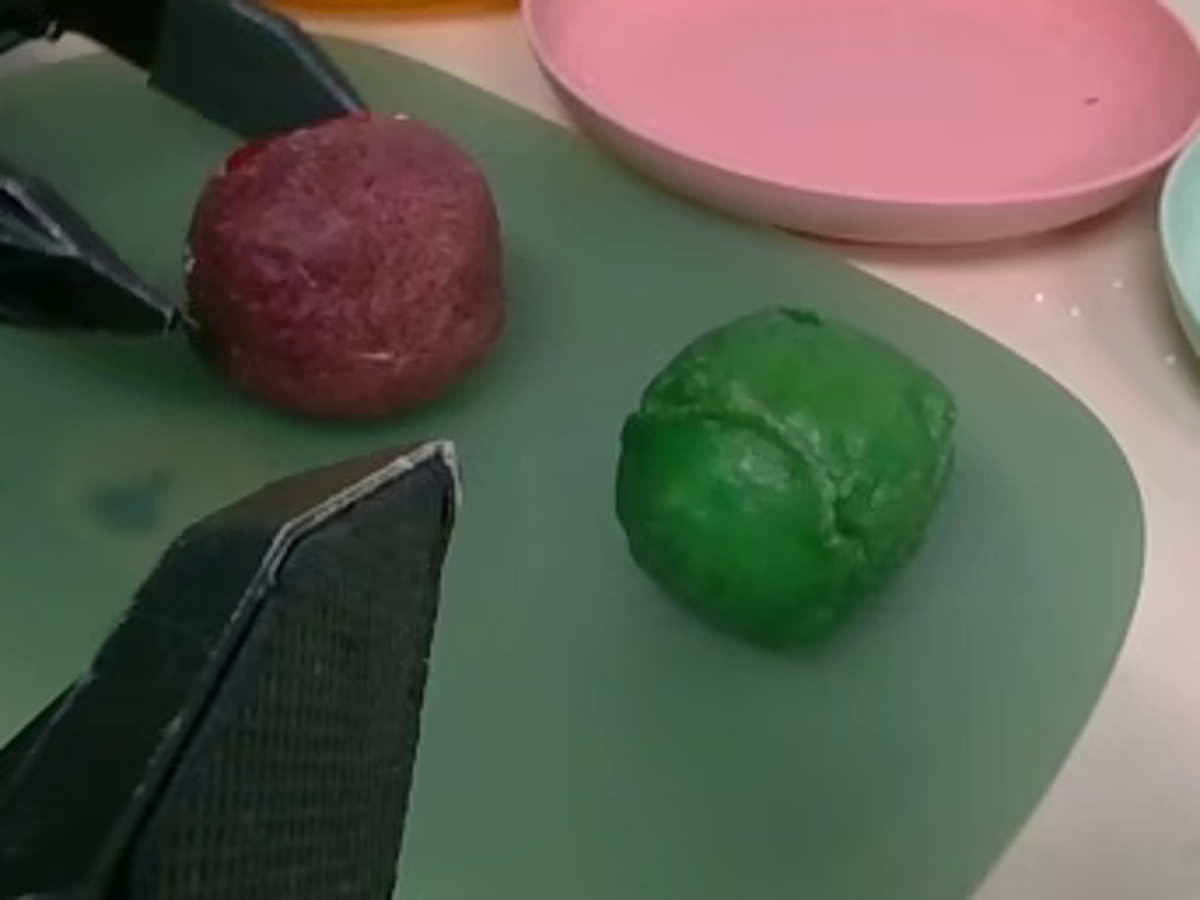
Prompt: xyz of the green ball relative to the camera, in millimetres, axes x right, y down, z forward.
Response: [-3, 11, 209]

